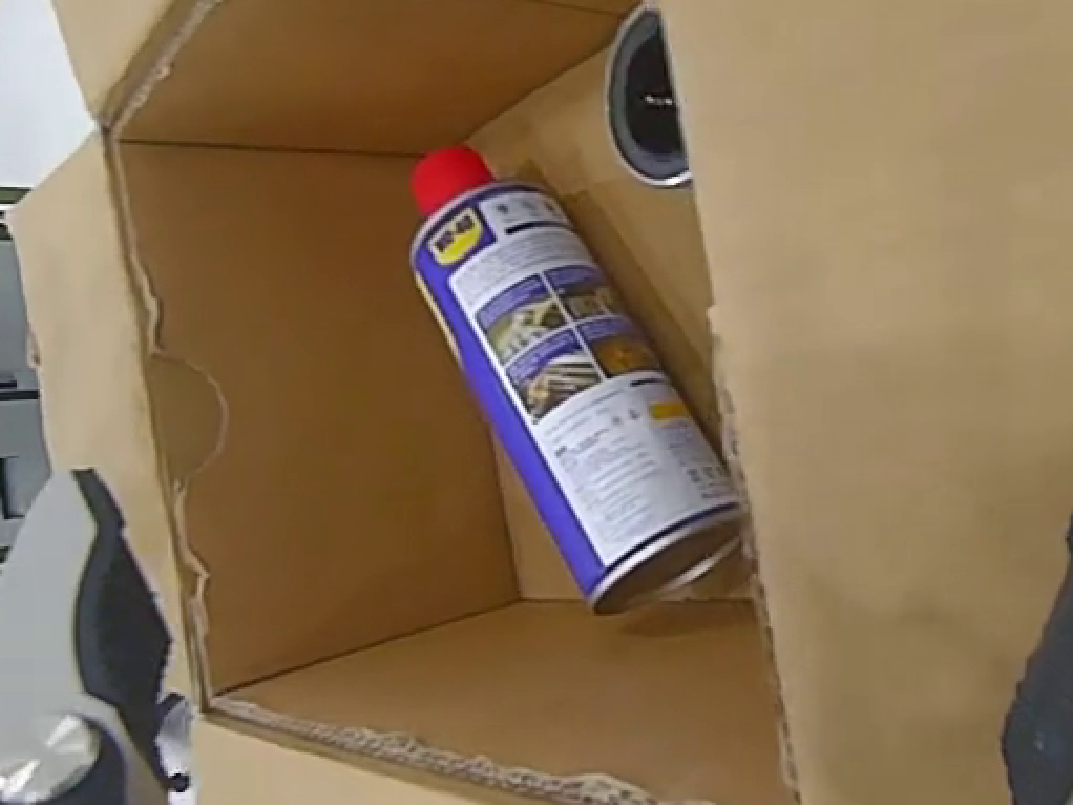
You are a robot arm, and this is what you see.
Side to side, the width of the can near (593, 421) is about 2.4 in.
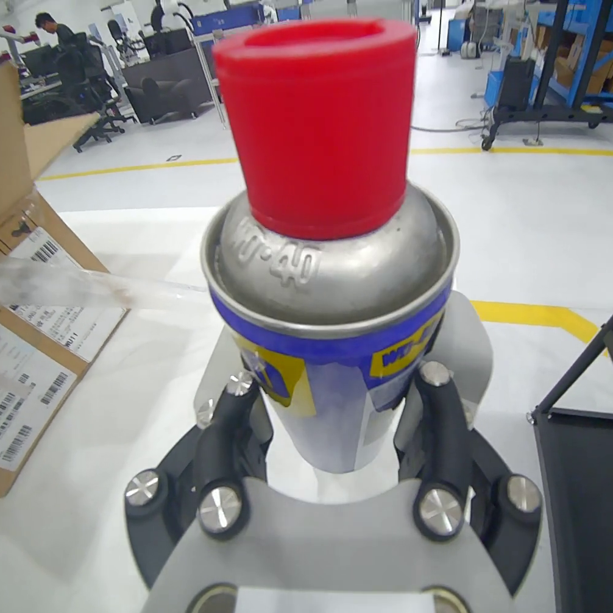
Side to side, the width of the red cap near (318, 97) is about 1.3 in.
